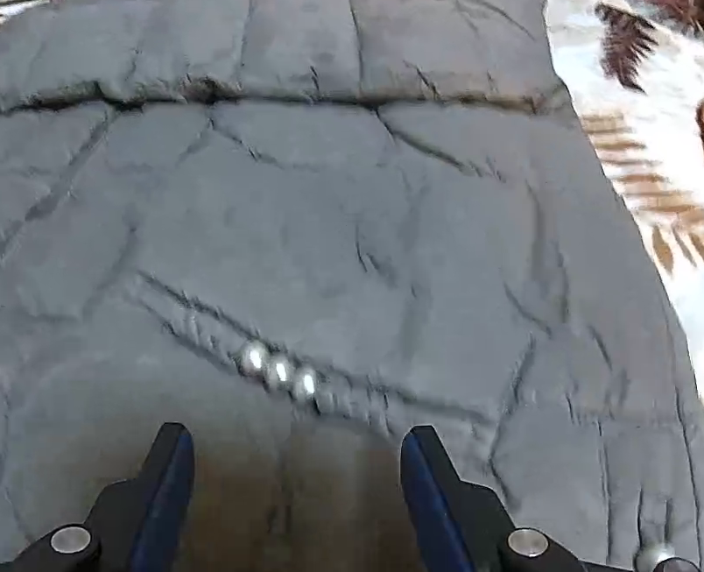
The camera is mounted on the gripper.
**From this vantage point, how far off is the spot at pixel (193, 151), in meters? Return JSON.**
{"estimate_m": 0.255}

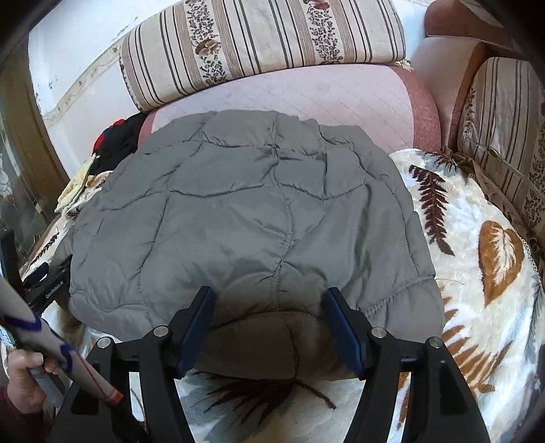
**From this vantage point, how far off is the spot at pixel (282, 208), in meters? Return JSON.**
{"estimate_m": 0.151}

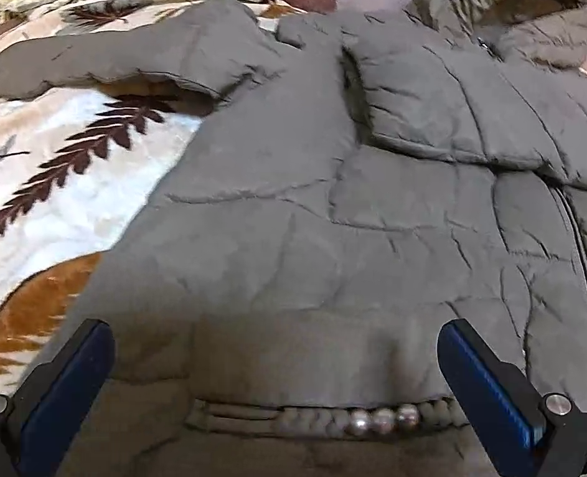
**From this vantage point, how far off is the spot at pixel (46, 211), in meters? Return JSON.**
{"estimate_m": 0.218}

